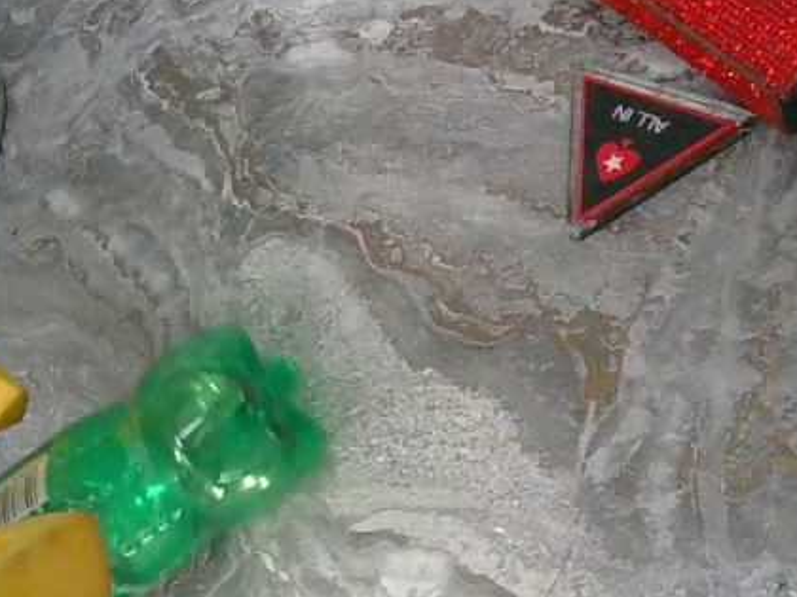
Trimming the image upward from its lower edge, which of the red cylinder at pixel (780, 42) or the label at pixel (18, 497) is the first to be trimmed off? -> The label.
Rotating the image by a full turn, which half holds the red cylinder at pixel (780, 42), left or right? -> Right.
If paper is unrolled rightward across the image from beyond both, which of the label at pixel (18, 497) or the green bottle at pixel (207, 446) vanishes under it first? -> The label.
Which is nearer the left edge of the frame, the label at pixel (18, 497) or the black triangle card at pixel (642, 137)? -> The label.
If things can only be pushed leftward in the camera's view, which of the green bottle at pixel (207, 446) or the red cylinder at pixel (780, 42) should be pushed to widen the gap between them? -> The green bottle.
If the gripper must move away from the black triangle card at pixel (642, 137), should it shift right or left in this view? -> Left.
